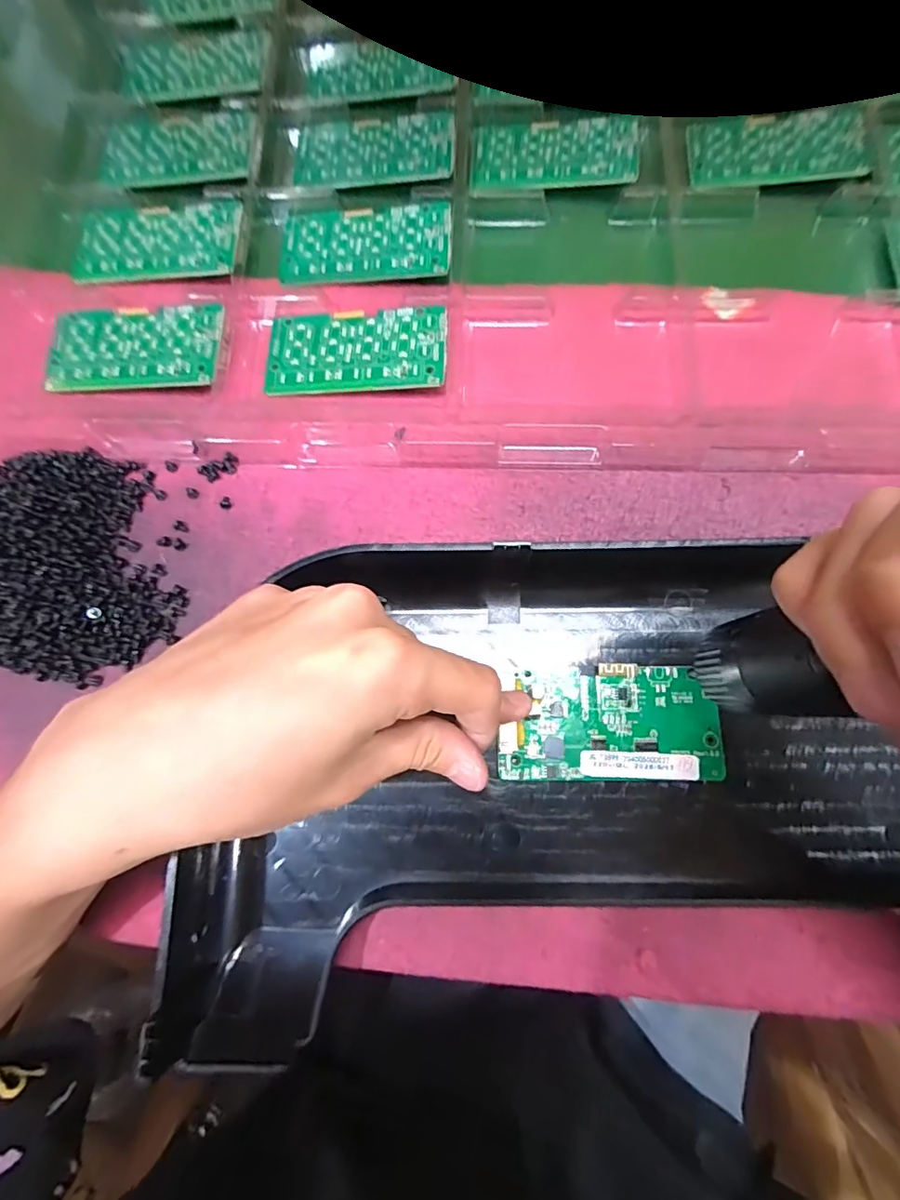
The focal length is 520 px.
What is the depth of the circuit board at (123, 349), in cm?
27.6
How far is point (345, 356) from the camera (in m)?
0.27
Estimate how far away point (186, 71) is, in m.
0.33
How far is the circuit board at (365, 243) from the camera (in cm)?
29.1
